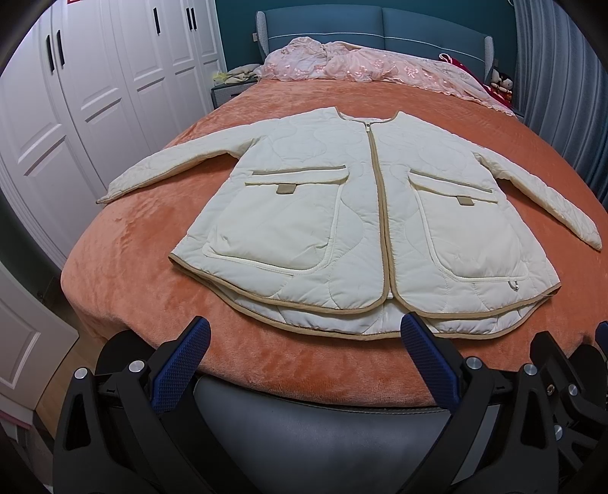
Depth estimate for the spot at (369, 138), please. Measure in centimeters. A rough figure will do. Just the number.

45

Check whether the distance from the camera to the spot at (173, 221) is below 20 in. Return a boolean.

True

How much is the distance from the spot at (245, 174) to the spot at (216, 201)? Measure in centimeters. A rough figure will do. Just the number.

8

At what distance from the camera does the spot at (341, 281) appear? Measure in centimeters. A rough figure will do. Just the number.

22

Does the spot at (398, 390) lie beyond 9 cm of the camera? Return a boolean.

True

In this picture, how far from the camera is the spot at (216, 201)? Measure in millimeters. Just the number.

330

